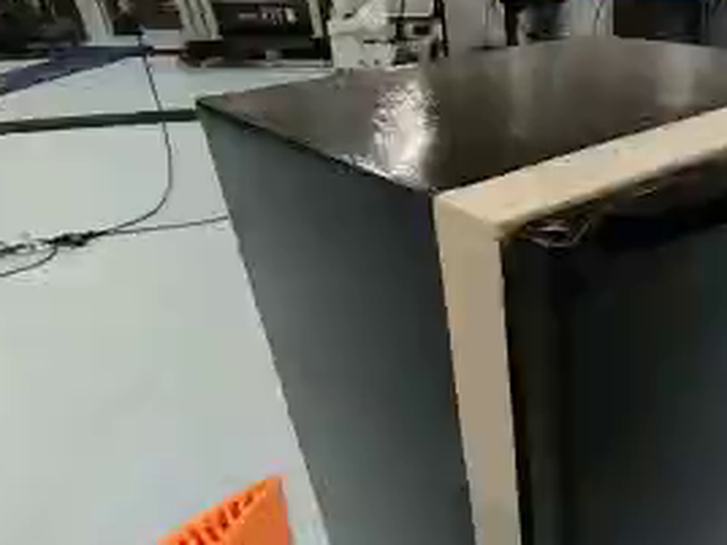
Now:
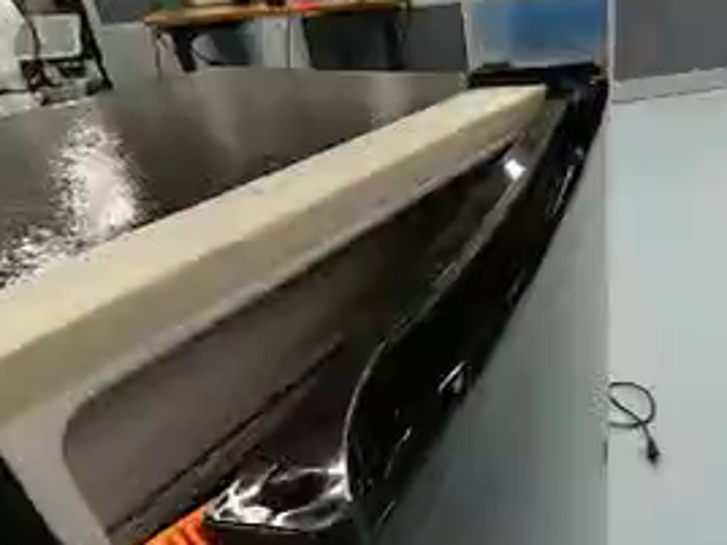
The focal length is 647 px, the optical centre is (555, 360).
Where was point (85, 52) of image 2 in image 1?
[434, 14]
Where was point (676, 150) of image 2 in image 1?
out of view
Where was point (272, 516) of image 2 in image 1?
moved
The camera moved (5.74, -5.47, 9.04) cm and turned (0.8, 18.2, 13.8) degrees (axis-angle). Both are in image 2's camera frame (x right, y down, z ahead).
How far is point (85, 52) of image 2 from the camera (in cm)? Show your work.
Match in image 1: (434, 14)
Lens distortion: too large to triangulate
Estimated depth ≈ 248.6 cm
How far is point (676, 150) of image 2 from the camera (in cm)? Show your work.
Match in image 1: out of view, so can't triangulate
Estimated depth ≈ 311.8 cm
